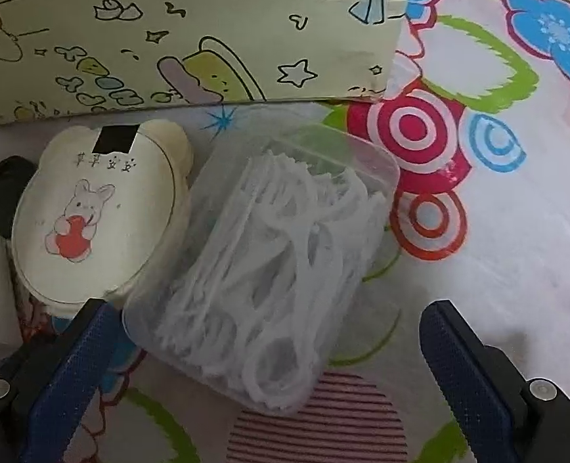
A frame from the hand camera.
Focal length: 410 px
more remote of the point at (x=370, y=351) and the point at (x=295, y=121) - The point at (x=295, y=121)
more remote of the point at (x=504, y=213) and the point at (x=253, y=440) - The point at (x=504, y=213)
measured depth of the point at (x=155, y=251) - 12.8 centimeters
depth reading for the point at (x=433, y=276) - 13.3 centimeters
